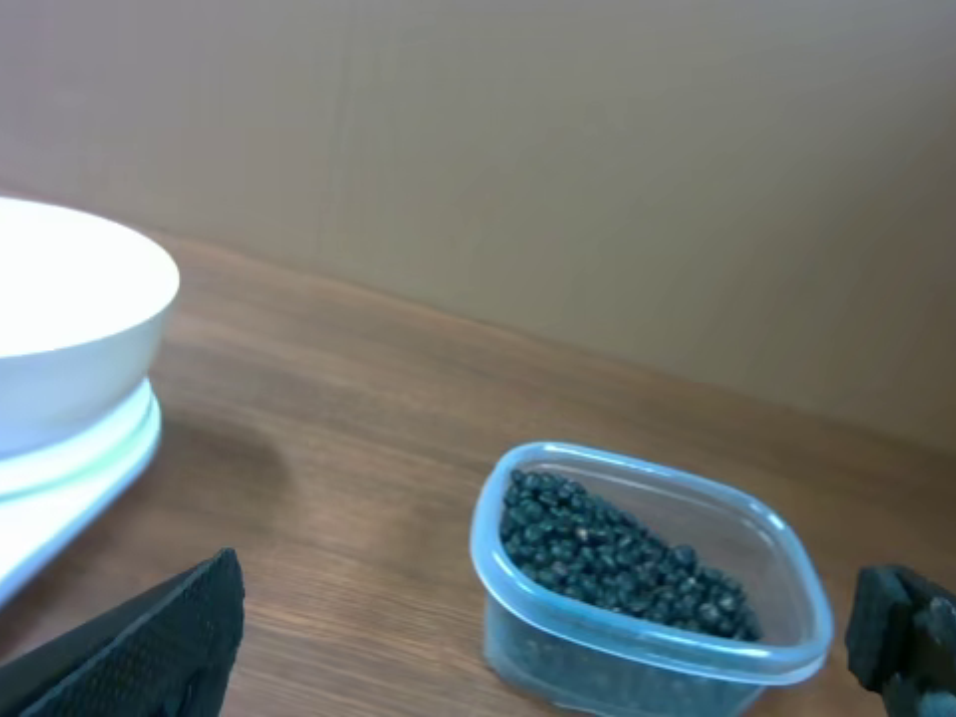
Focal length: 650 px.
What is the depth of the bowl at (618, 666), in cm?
27.7
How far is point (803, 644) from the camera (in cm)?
26.4
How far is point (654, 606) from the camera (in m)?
0.298
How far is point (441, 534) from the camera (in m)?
0.361
